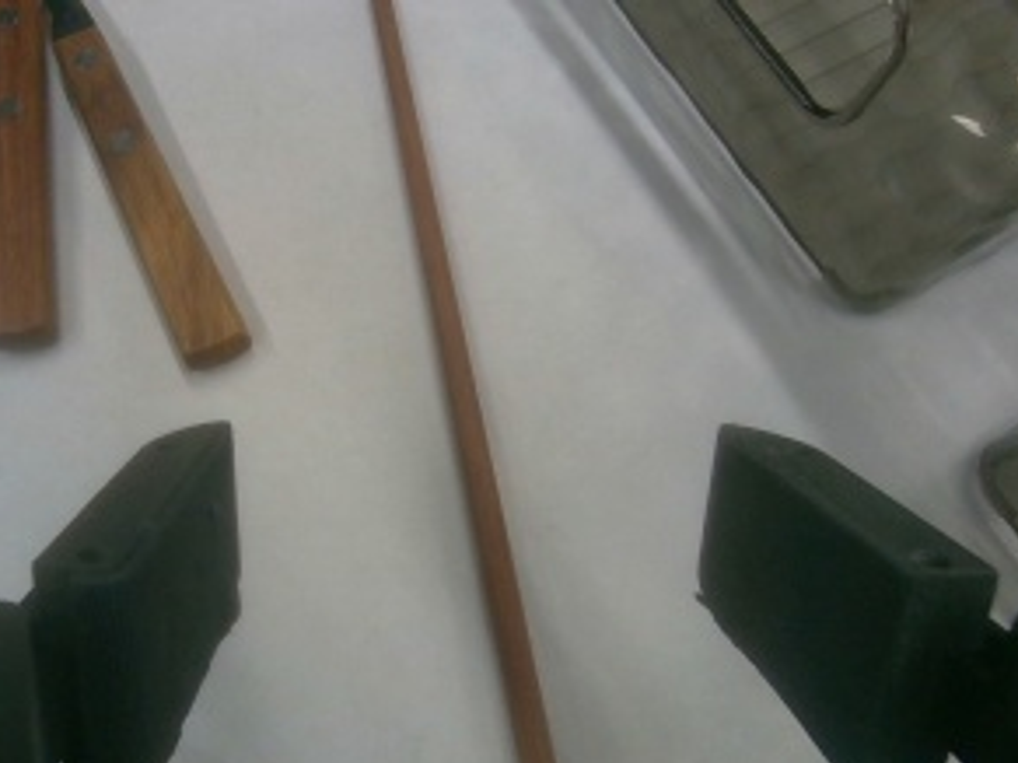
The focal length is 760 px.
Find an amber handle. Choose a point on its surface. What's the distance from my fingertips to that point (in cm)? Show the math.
Where the fingertips would meet: at (461, 464), depth ~ 11.2 cm
Amber handle: at (204, 320), depth ~ 17.3 cm
Ahead = object depth - fingertip depth = 17.3 - 11.2 = 6.1 cm
Right of the fingertips ~ -5.4 cm
Down from the fingertips ~ -2.9 cm
Total distance = sqrt(ahead**2 + right**2 + down**2) = sqrt(6.1**2 + (-5.4)**2 + (-2.9)**2) = 8.6 cm
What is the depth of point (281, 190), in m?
0.194
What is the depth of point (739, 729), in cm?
15.5
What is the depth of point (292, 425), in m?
0.177
